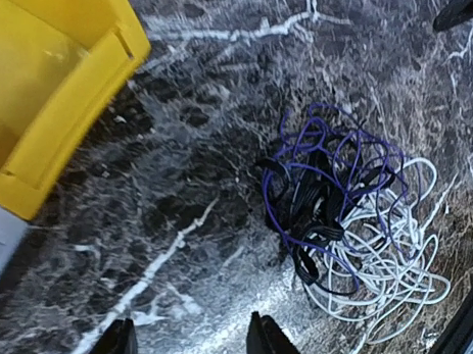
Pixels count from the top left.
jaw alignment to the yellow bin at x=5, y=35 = Left 0.123 m and up 0.073 m.
